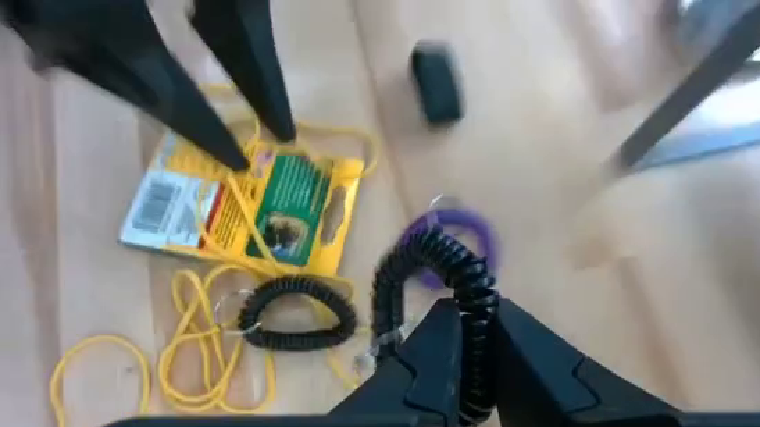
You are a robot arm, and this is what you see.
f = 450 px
> Which of the small black block and the coil is the camera farther from?
a: the small black block b: the coil
a
> Whats the length of the small black block
a: 0.05 meters b: 0.10 meters c: 0.18 meters d: 0.34 meters
a
> Could you tell me whether the small black block would fit into a gap 0.01 meters wide?
a: Yes b: No
b
> What's the 3D distance the coil seen at (474, 334) to the yellow-and-green flat box seen at (246, 207)?
a: 0.02 meters b: 0.04 meters c: 0.09 meters d: 0.18 meters
d
> So how far away from us is the yellow-and-green flat box in this picture?
a: 0.24 meters b: 0.04 meters c: 0.08 meters d: 0.14 meters
a
